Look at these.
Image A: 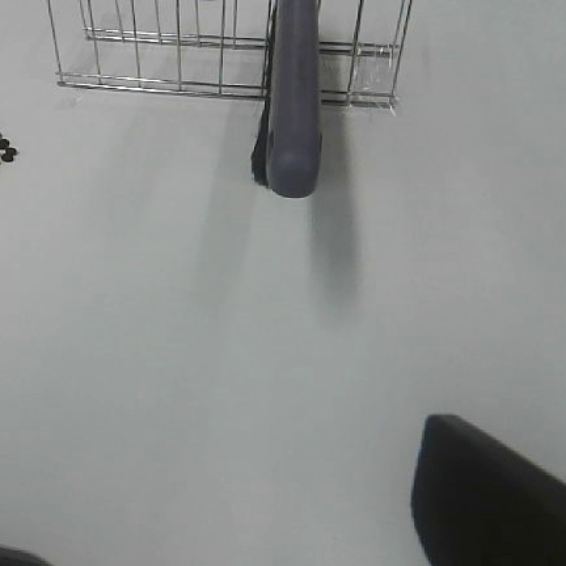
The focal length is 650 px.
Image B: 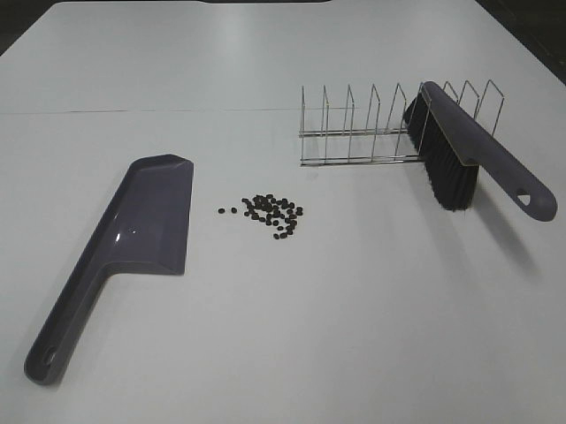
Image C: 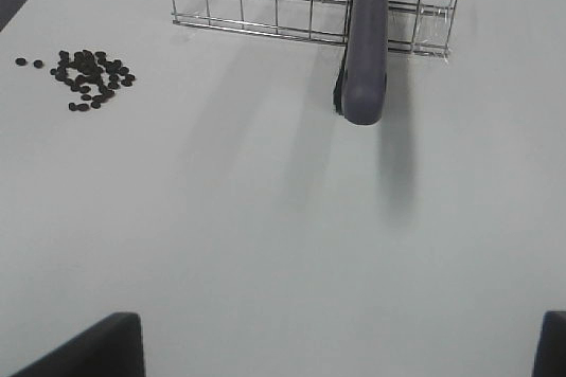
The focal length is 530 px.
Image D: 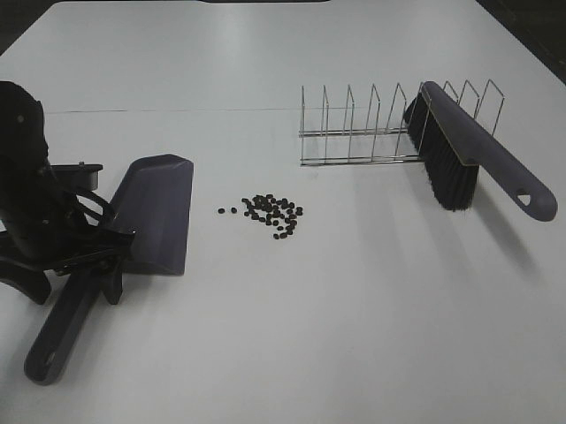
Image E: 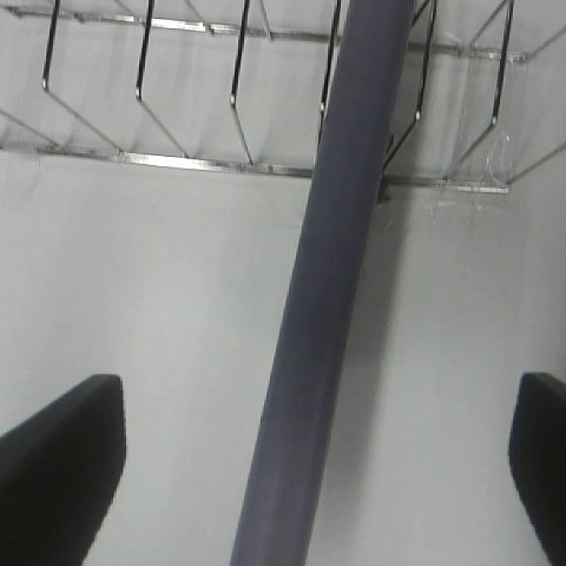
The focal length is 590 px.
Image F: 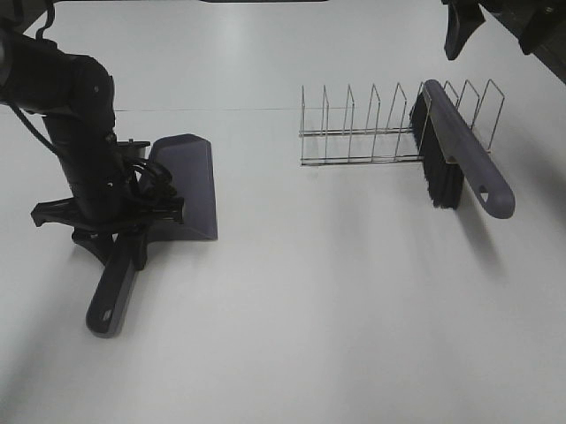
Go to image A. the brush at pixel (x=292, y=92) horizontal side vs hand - right
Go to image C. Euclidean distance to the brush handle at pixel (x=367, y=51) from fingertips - 25.7 centimetres
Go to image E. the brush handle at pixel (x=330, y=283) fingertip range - 12.2 centimetres
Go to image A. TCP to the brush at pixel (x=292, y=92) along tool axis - 26.0 centimetres
